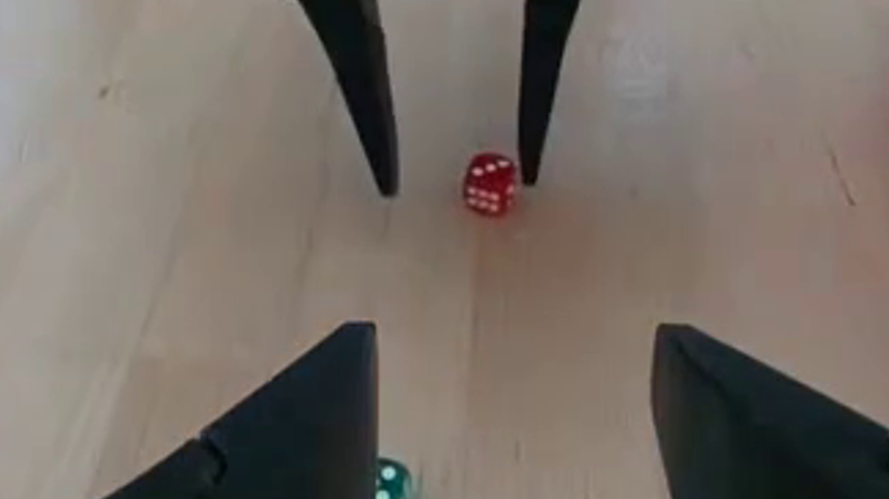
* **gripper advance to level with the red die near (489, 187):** 16.2 centimetres.
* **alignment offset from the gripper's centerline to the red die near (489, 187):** Right 0.3 centimetres, down 3.4 centimetres.
